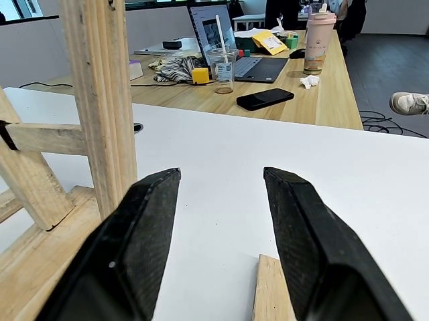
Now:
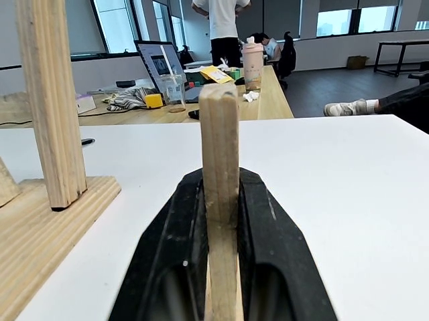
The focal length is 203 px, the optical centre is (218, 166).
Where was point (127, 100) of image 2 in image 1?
[174, 72]
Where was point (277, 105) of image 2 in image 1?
[340, 97]
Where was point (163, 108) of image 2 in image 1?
[210, 85]
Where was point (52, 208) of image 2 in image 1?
hidden
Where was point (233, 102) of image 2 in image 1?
moved
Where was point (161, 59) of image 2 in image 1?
[212, 24]
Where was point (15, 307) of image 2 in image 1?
out of view
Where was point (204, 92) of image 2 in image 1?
moved
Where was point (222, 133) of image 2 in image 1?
moved
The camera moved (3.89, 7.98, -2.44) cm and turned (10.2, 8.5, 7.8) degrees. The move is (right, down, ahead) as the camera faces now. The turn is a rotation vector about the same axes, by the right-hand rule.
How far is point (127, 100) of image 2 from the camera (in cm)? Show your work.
In image 1: (174, 72)
Lens distortion: small
Corrected for the turn = (174, 72) rotated by (-10.2, -8.5, -7.8) degrees = (135, 118)
Disparity in y = 118 - 100 = 18 px
Pixels from centre = 118 - 166 = -48 px
Depth = (focal length × move down - pixels from centre × move ahead) / disparity = (203 × 7.98 - (-48) × (-2.44)) / 18 = (1619.94 - 117.12) / 18 = 1502.82 / 18 = 83.5 cm
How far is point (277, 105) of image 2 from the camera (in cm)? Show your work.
In image 1: (340, 97)
Lens distortion: small
Corrected for the turn = (340, 97) rotated by (-10.2, -8.5, -7.8) degrees = (291, 127)
Disparity in y = 127 - 105 = 22 px
Pixels from centre = 127 - 166 = -39 px
Depth = (focal length × move down - pixels from centre × move ahead) / disparity = (203 × 7.98 - (-39) × (-2.44)) / 22 = (1619.94 - 95.16) / 22 = 1524.78 / 22 = 69.3 cm
